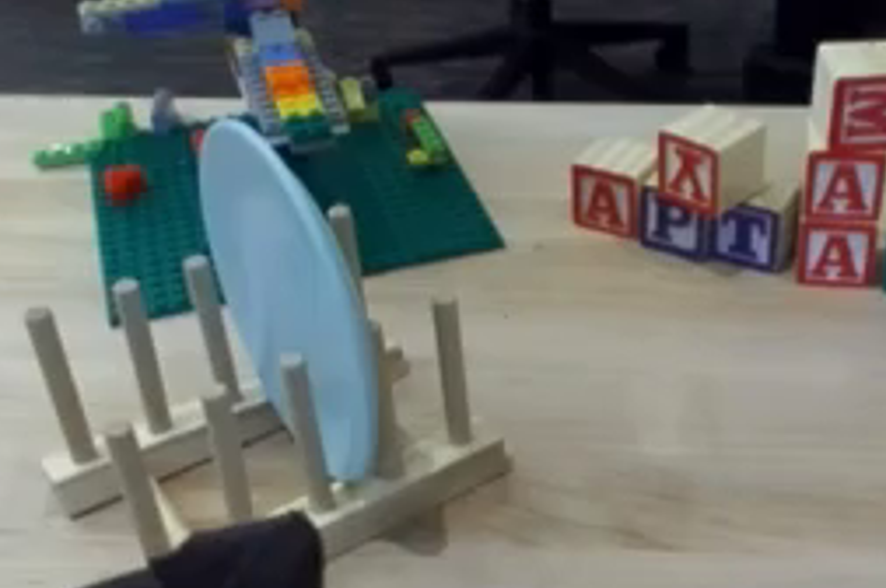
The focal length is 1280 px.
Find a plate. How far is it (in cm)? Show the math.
Position in the image: (274, 246)
Opposite edges: (212, 127), (369, 467)
Span in the image = √((369 − 212)² + (467 − 127)²) = 374 px
True span ≈ 10.9 cm
Distance from the camera = focal length × true span / span in the image = 1280 × 10.9 / 374 = 37.3 cm
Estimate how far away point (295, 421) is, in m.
0.374
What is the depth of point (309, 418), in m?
0.374
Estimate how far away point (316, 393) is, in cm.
38.2
